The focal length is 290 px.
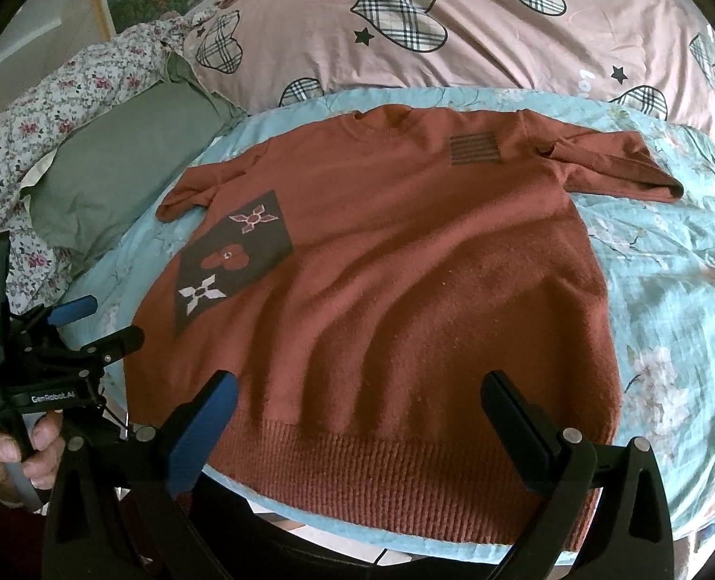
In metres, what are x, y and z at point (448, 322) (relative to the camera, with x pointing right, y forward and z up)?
(0.059, 0.183, -0.021)

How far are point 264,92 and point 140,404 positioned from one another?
2.488ft

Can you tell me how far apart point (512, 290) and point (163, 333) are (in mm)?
327

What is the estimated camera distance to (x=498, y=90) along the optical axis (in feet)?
1.432

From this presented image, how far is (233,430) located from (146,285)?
0.280 meters

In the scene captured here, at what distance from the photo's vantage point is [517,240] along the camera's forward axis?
0.209 meters

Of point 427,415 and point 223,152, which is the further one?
point 223,152

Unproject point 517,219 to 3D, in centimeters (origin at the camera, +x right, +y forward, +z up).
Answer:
(14.1, 22.7, 6.2)

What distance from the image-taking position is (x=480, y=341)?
16.6 centimetres

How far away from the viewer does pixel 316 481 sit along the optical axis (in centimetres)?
15.1

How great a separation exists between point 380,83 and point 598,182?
50.0 cm

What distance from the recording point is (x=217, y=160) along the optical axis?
561 mm

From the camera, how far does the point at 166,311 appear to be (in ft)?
0.925

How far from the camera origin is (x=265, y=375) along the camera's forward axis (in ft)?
0.650

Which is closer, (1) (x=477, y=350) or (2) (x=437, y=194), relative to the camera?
(1) (x=477, y=350)

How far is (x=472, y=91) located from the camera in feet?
1.494

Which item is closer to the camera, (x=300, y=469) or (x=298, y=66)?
(x=300, y=469)

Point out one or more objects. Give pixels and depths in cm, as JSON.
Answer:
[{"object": "small rust-orange knit sweater", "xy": [409, 284], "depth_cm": 21.9}]
